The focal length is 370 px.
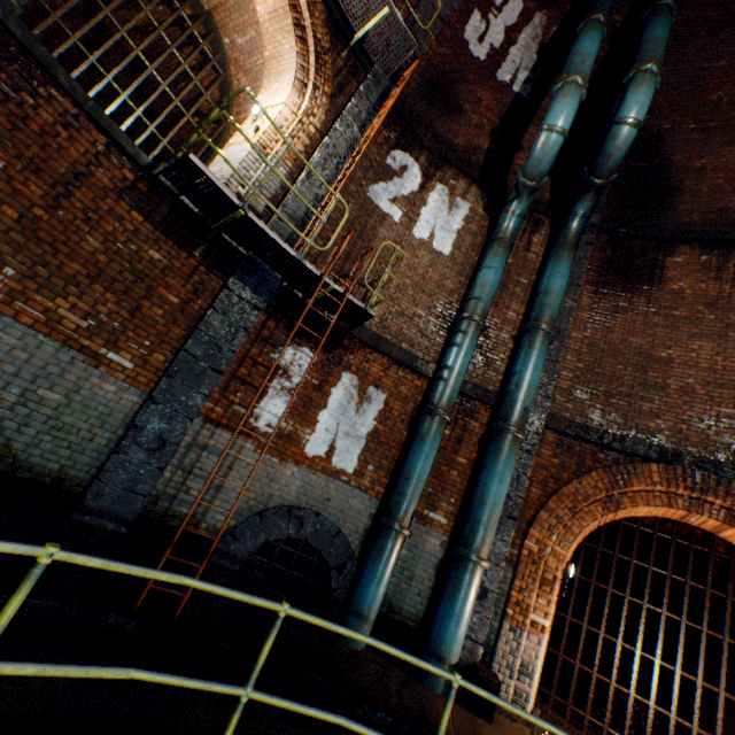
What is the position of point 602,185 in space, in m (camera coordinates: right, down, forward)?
(4.60, -3.56, 7.19)

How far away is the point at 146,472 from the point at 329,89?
7205mm

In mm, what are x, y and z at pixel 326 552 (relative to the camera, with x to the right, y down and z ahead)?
(-641, 2918, 5781)

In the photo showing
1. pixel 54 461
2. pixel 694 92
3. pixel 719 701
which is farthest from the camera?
pixel 694 92

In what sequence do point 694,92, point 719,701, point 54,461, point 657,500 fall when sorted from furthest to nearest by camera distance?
point 694,92
point 719,701
point 657,500
point 54,461

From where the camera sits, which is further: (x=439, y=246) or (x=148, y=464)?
(x=439, y=246)

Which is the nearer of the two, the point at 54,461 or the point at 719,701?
the point at 54,461

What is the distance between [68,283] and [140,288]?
0.78m

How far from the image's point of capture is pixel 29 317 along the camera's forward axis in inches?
167

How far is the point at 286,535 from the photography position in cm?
567

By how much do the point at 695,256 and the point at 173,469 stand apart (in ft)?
34.9

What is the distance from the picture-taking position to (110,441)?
15.9ft

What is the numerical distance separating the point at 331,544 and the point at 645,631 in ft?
59.3

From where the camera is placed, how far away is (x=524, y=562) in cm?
596

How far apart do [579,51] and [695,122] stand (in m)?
4.13

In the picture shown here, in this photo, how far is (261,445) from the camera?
19.5 ft

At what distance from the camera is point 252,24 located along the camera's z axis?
24.6ft

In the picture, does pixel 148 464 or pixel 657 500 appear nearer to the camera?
pixel 148 464

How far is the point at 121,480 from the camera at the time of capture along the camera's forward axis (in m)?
4.76

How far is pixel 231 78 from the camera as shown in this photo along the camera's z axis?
8367 millimetres

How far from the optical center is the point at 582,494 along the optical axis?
6.20m

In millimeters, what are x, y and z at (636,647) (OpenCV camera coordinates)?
(5218, 5419, 7121)

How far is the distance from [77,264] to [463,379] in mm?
5987
